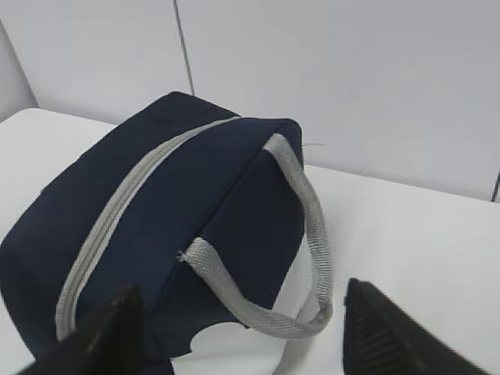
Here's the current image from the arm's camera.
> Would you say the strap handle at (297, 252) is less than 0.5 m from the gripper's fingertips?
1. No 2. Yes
2
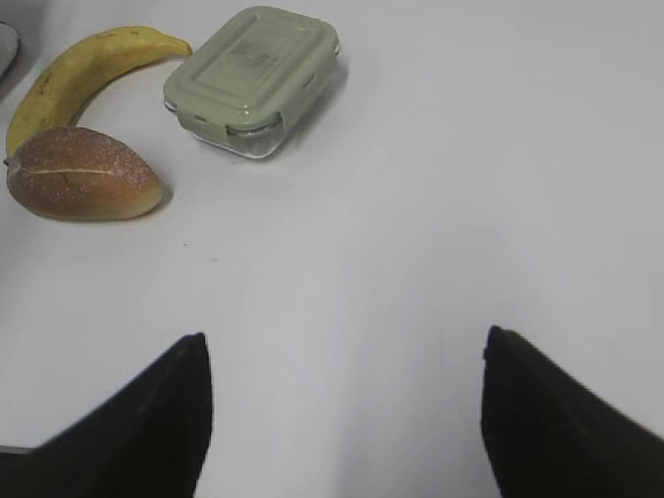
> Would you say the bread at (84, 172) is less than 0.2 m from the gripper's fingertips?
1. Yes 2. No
2
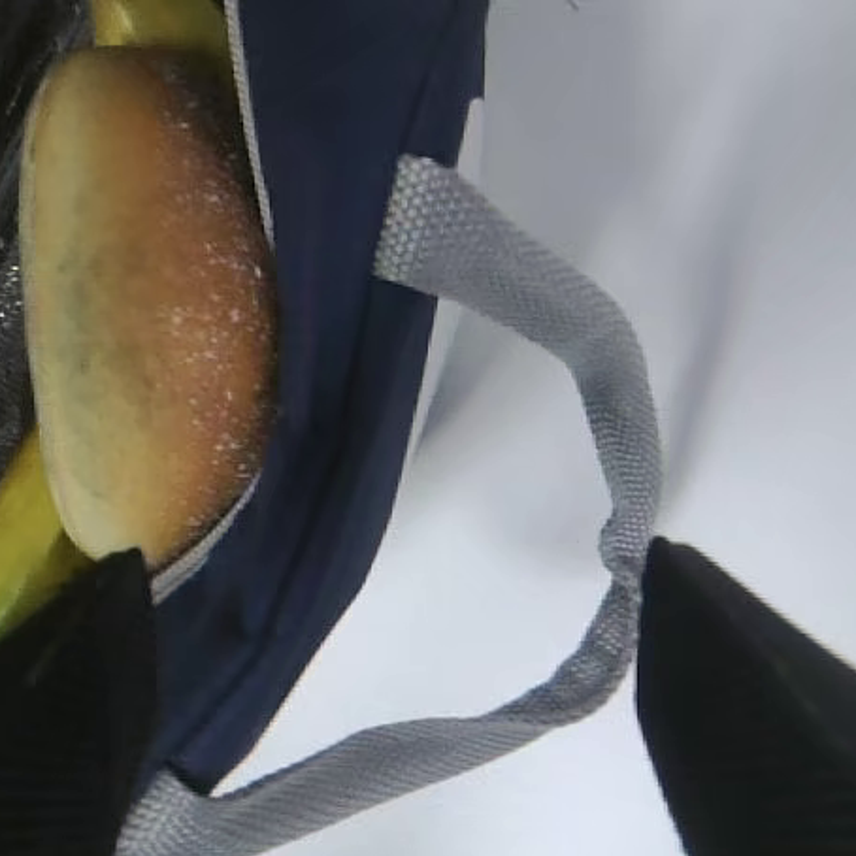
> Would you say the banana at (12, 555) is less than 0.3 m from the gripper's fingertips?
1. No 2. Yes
2
